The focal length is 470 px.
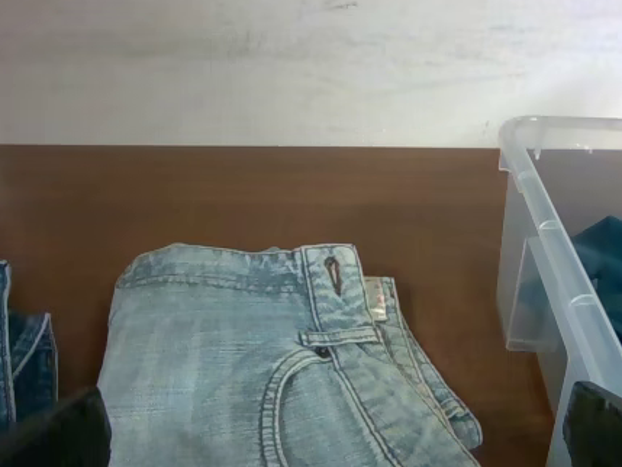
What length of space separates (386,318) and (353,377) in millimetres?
66

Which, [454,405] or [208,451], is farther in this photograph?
[454,405]

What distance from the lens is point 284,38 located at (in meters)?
0.565

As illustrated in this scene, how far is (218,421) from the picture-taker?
0.799 ft

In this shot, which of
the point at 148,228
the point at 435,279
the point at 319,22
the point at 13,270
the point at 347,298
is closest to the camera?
the point at 347,298

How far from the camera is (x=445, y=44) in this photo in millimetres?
543

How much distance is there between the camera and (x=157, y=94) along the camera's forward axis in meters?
0.626

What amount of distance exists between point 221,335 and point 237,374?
0.031 metres

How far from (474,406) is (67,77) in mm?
622

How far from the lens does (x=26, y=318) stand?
318 mm

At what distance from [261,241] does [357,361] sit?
0.656 ft

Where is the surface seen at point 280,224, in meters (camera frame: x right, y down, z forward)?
(-0.030, -0.009, 0.476)

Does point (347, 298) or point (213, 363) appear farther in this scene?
point (347, 298)

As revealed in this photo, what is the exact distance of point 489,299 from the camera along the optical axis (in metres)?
0.363

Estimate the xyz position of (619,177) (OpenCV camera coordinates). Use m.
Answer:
(0.215, -0.039, 0.313)

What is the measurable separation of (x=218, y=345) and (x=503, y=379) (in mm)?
184

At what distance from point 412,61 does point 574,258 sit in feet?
1.407

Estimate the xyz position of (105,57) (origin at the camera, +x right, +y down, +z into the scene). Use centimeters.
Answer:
(-25.6, -22.0, 60.7)

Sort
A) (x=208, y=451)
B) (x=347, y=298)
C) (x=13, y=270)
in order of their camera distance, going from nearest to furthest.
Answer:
(x=208, y=451) → (x=347, y=298) → (x=13, y=270)

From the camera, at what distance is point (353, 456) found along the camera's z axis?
8.87 inches

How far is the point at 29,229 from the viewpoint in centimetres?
49.4

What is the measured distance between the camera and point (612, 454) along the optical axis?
76 mm

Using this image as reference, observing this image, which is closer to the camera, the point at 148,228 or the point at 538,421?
the point at 538,421
